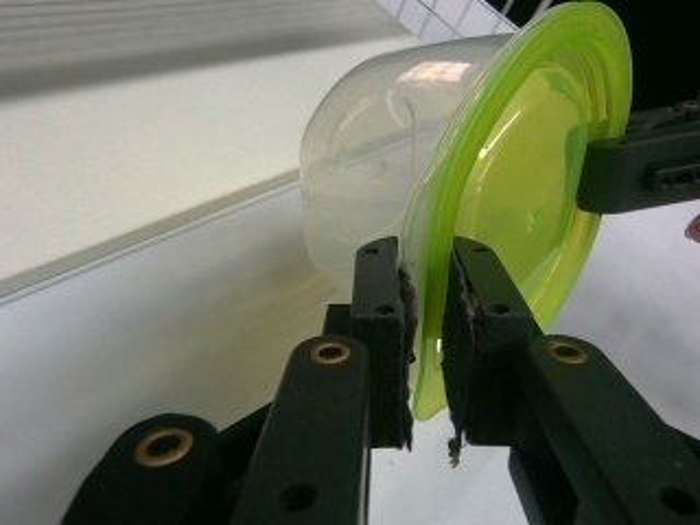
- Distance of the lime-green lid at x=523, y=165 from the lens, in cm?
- The lime-green lid at x=523, y=165 sits about 14.2 cm away.
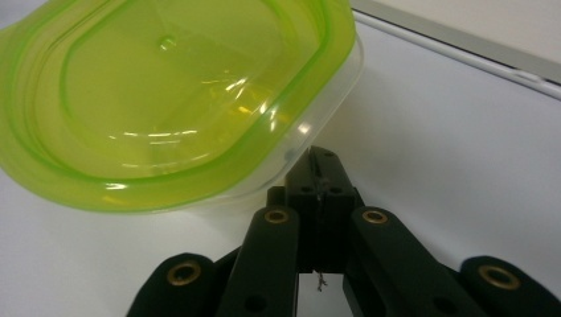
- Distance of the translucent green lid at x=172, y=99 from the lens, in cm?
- The translucent green lid at x=172, y=99 sits about 14.5 cm away.
